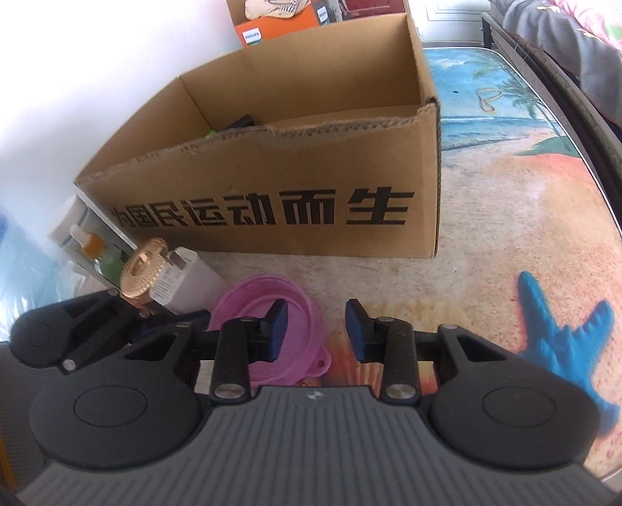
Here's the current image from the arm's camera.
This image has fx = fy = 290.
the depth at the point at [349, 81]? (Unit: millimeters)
Approximately 294 mm

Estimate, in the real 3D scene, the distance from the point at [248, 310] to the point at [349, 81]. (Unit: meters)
Approximately 0.266 m

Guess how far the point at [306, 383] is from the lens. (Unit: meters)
Approximately 0.150 m

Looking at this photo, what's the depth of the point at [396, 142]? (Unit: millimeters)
Approximately 111 mm

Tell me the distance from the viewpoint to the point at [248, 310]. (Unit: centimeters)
Approximately 16.5 cm

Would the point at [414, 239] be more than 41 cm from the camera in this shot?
No

